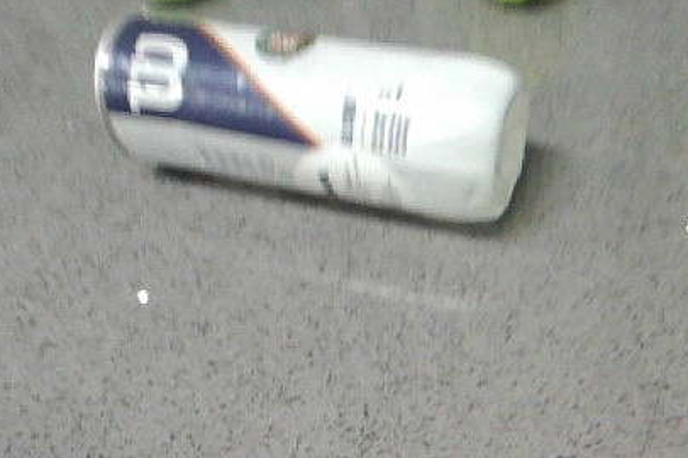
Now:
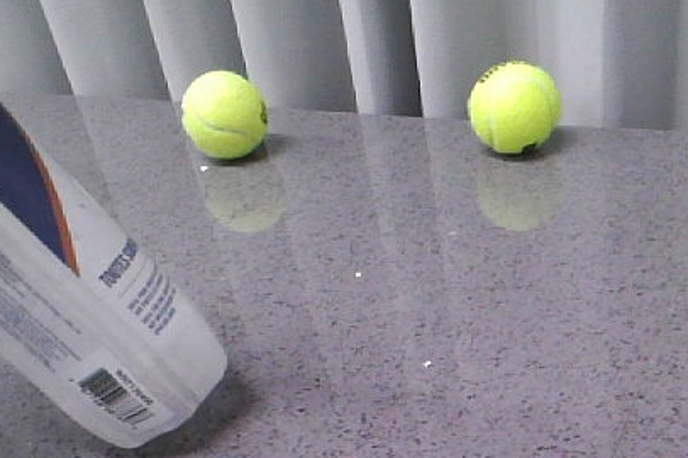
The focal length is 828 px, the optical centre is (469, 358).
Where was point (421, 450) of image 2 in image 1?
[430, 457]
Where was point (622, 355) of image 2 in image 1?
[646, 326]
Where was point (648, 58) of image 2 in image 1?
out of view
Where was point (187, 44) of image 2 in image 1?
out of view
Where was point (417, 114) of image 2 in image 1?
out of view
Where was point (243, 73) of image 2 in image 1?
out of view
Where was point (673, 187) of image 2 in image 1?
out of view
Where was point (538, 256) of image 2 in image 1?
[549, 172]
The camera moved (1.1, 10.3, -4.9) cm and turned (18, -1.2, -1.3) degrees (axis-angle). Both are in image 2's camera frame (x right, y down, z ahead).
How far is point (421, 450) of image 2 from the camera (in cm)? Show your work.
In image 1: (430, 457)
Lens distortion: small
With the camera's turn undone = (430, 457) rotated by (-18, 1.2, 1.3) degrees = (439, 740)
Disparity in y = 740 - 450 = 290 px
Pixels from centre = 740 - 358 = 382 px
Depth = (focal length * move down - pixels from centre * move ahead) / disparity = (828 * 10.3 - 382 * (-4.9)) / 290 = (8528.4 - (-1871.8)) / 290 = 10400.2 / 290 = 35.9 cm
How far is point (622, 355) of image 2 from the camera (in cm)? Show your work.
In image 1: (646, 326)
Lens distortion: small
With the camera's turn undone = (646, 326) rotated by (-18, 1.2, 1.3) degrees = (669, 597)
Disparity in y = 597 - 355 = 242 px
Pixels from centre = 597 - 358 = 239 px
Depth = (focal length * move down - pixels from centre * move ahead) / disparity = (828 * 10.3 - 239 * (-4.9)) / 242 = (8528.4 - (-1171.1)) / 242 = 9699.5 / 242 = 40.1 cm
